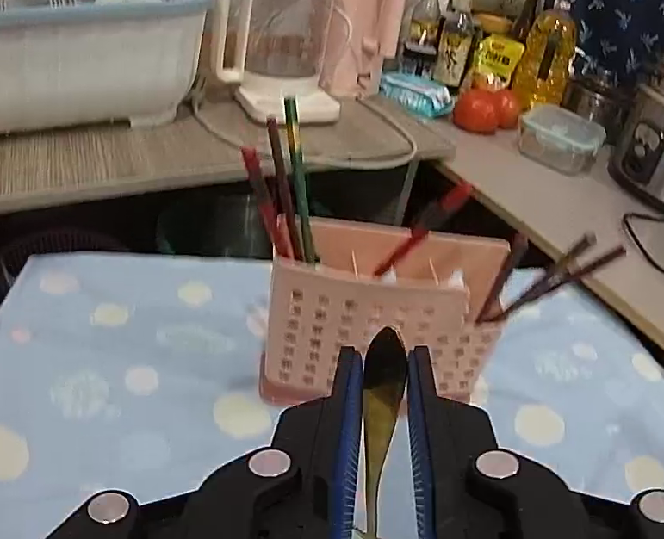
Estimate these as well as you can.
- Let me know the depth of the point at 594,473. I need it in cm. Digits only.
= 40.0
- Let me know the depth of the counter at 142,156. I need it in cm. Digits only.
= 60.8
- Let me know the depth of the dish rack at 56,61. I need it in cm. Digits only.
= 52.8
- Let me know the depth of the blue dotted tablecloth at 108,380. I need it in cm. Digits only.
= 41.3
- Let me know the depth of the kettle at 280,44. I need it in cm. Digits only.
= 72.6
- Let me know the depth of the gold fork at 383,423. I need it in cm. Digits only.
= 12.5
